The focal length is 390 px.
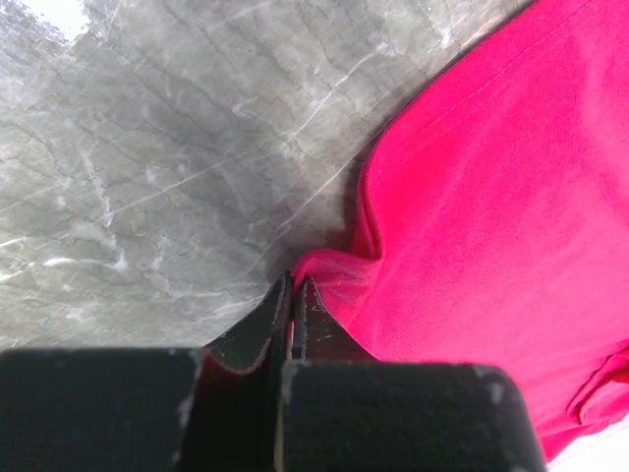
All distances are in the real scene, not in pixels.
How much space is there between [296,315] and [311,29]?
7.8 centimetres

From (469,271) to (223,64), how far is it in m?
0.156

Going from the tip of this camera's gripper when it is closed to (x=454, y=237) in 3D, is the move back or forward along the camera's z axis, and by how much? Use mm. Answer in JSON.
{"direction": "forward", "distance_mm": 29}

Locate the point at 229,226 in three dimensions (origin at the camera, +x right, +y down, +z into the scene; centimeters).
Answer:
(-3.0, -0.4, 13.8)

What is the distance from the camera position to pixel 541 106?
0.144 meters

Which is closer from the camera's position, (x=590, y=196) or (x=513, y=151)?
(x=513, y=151)

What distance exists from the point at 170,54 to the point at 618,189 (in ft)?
0.698

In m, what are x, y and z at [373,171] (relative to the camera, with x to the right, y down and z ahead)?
(0.022, -0.024, 0.137)

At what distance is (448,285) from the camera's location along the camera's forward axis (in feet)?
0.658

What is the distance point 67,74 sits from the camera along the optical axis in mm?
94

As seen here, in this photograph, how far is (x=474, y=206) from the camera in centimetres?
16.8

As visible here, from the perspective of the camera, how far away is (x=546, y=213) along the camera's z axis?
18.9cm

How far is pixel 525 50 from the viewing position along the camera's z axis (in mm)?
125

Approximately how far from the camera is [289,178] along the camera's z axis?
0.437 ft

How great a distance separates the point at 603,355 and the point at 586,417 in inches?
5.75

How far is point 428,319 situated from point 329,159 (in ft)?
0.402

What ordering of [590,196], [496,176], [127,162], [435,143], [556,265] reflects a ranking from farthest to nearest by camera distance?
[556,265] → [590,196] → [496,176] → [435,143] → [127,162]

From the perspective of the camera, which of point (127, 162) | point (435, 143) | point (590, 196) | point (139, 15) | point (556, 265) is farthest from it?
point (556, 265)

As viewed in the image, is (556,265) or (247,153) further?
(556,265)

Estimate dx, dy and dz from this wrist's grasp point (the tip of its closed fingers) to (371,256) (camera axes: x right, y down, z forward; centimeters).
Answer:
(3.0, -1.0, 0.8)

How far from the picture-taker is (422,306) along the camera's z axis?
8.04 inches

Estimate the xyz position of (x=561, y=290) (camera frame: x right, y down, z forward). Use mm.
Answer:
(158, 33, 242)

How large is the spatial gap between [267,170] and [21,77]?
0.068m

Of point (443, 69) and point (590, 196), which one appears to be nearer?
point (443, 69)

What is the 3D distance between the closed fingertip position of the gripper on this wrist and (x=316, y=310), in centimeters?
4.4

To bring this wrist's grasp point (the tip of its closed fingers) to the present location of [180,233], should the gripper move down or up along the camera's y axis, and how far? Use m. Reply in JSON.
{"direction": "up", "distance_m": 0.019}

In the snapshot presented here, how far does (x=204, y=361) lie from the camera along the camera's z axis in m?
0.038
